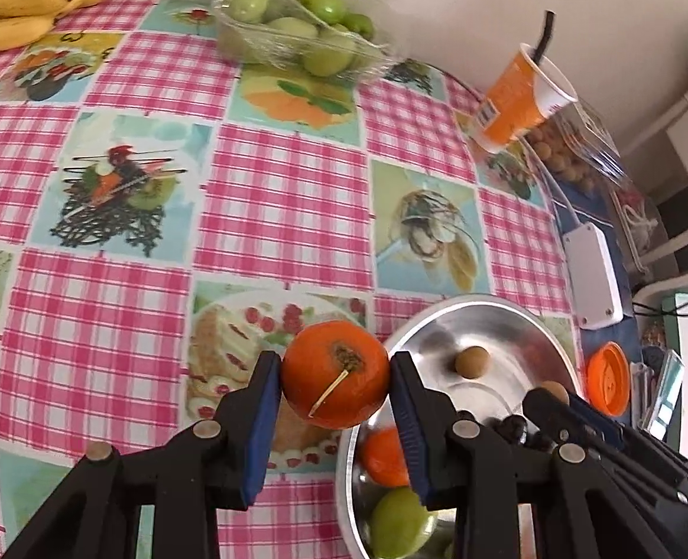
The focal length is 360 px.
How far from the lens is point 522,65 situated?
0.936 feet

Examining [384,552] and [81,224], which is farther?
[81,224]

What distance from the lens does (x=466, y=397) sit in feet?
0.829

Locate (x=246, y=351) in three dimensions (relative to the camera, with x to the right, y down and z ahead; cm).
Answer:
(-5.7, 4.3, 20.7)

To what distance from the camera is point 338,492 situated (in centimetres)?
16.7

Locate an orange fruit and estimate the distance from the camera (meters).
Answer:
(384, 457), 0.185 meters

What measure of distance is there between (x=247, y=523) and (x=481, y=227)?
304mm

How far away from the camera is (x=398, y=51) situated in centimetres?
29.6

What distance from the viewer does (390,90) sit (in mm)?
353

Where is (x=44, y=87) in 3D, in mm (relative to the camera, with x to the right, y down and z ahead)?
(-257, -164, 198)

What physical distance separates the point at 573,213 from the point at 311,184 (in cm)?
32.3

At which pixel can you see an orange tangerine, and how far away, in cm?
[336, 373], 10.7 cm

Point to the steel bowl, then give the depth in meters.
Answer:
[523, 330], 0.266 meters

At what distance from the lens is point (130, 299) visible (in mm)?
189

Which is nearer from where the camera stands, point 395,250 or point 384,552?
point 384,552

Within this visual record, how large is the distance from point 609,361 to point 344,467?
35.6cm

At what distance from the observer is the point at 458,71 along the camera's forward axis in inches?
16.37

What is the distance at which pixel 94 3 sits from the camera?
9.56 inches

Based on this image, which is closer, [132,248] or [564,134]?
[132,248]

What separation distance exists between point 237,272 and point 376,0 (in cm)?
35.1
